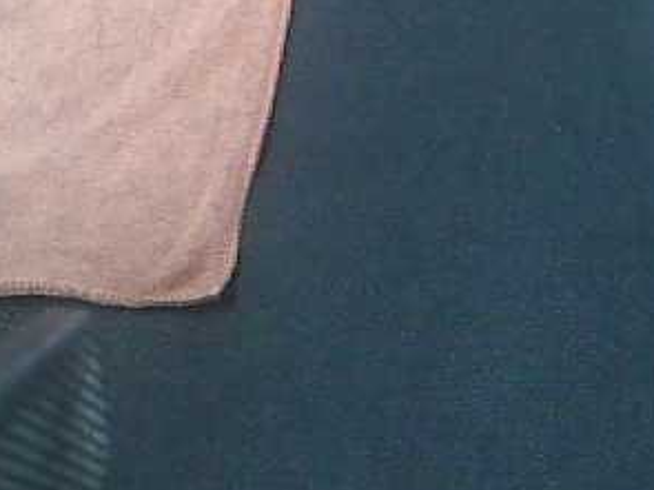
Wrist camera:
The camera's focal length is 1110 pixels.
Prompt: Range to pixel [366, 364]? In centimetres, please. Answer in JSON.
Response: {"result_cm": 38.1}

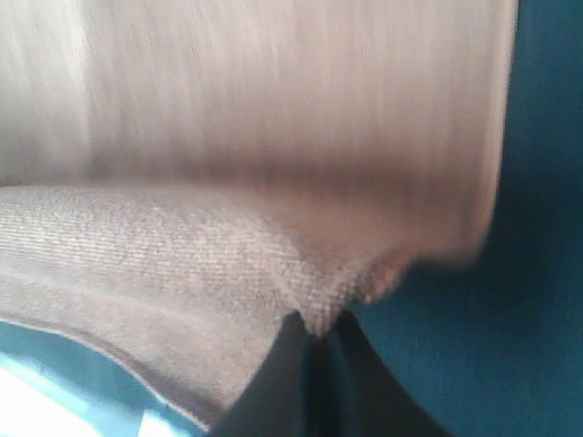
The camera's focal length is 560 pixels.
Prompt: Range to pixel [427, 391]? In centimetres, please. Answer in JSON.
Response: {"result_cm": 19.9}

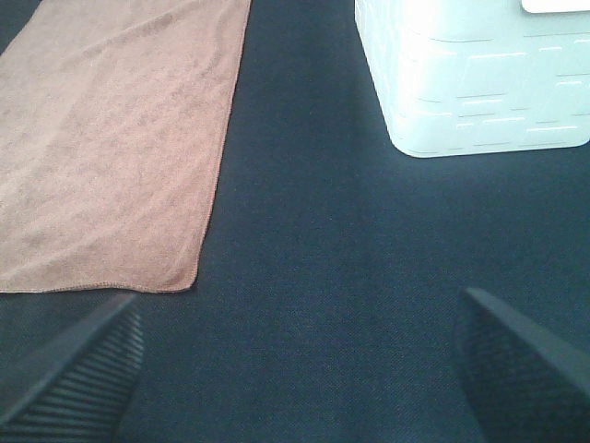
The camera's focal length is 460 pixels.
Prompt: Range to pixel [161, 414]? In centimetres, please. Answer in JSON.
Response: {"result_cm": 32.7}

